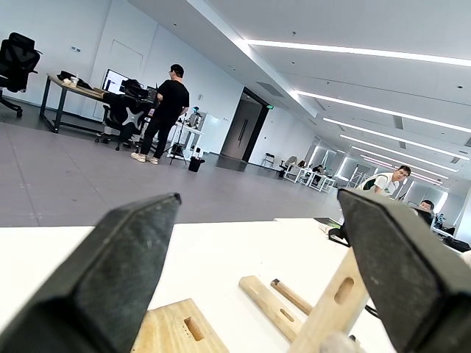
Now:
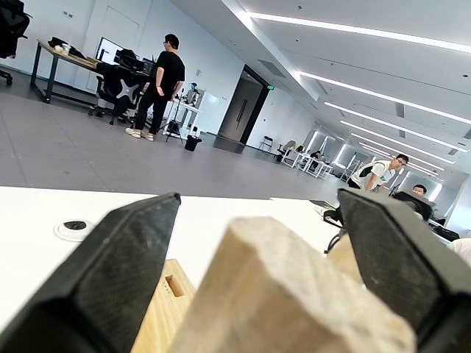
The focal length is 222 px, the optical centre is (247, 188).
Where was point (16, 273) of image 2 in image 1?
hidden
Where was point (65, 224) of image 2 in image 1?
hidden
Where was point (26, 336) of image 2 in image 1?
on the gripper
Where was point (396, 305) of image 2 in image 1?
on the gripper
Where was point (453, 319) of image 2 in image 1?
on the gripper
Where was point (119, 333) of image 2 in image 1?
on the gripper
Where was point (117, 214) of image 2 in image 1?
on the gripper
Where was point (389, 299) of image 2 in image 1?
on the gripper
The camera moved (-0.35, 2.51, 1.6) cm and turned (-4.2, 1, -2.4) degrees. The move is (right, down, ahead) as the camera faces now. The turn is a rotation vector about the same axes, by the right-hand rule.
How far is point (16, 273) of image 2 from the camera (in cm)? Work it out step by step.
Same point in image 1: hidden, so can't triangulate
Depth by eye ≈ 24.4 cm
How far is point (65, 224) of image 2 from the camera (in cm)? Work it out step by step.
Same point in image 1: hidden, so can't triangulate
Depth by eye ≈ 33.3 cm
